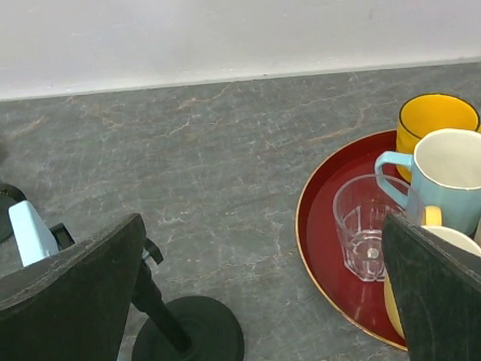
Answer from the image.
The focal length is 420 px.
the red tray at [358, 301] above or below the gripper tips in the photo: below
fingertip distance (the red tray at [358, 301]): 320 mm
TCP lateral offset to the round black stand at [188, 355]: left: 73 mm
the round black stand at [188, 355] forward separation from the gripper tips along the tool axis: 42 mm
